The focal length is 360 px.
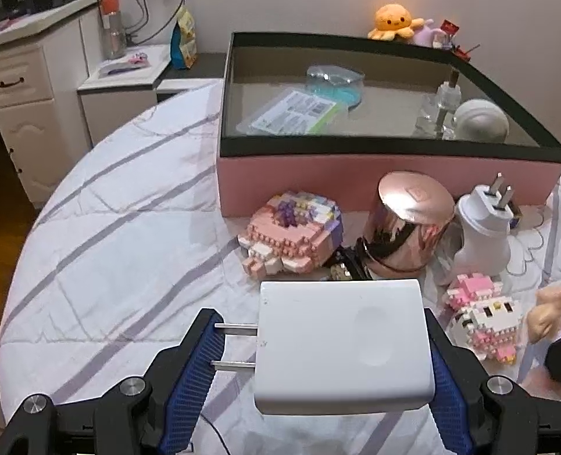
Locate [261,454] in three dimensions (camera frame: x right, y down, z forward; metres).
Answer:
(-0.010, 0.097, 0.132)

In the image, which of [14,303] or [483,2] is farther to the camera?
[483,2]

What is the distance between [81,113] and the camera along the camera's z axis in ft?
3.594

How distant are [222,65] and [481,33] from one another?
1.112m

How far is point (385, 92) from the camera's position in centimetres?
38.4

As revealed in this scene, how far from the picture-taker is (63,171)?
3.642 ft

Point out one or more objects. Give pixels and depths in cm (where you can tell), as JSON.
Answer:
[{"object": "blue transparent container", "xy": [336, 85]}, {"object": "pink box", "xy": [302, 175], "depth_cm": 21.7}, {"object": "small glass bottle", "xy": [442, 105]}, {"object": "quilted bed", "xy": [118, 259], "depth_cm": 20.2}, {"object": "rose-gold cylindrical container", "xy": [408, 221], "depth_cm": 17.6}, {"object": "white charger", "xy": [342, 346], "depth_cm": 9.3}]

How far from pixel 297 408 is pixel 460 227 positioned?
0.515ft

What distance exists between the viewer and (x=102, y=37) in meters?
1.120

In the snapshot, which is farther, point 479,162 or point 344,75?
point 344,75

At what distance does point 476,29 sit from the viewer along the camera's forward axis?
120.6cm

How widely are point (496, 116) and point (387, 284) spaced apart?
0.682 feet

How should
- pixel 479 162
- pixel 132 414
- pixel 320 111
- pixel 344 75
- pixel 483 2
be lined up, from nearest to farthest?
pixel 132 414, pixel 479 162, pixel 320 111, pixel 344 75, pixel 483 2

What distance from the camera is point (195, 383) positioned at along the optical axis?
3.61 inches

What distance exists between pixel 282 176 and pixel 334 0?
4.267ft

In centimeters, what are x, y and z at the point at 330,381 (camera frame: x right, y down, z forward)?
(1.2, 4.0, 8.7)

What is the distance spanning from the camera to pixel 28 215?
120.0cm

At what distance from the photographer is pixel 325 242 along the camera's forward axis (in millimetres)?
193
